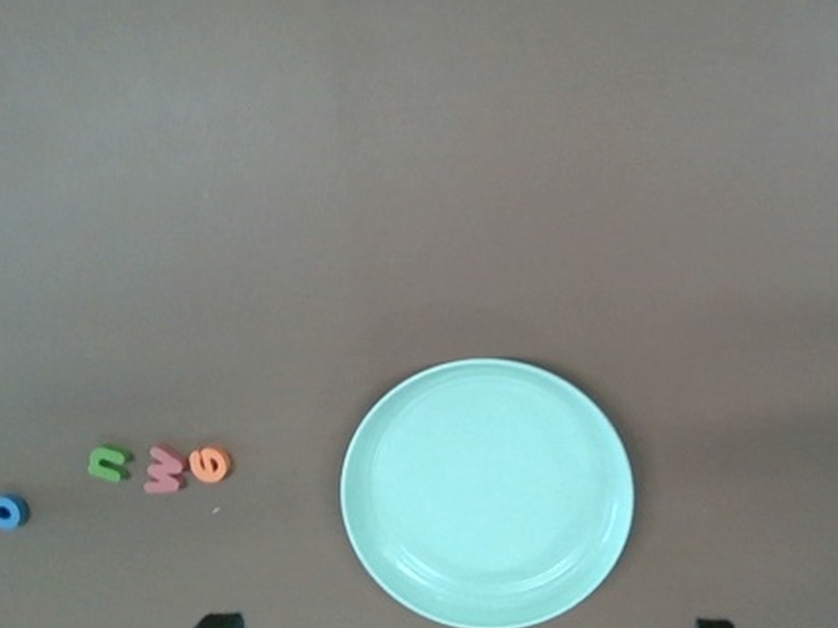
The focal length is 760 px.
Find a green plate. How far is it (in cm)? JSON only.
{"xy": [488, 497], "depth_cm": 53.8}
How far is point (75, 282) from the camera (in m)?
0.515
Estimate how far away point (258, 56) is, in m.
0.477
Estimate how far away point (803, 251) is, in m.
0.495
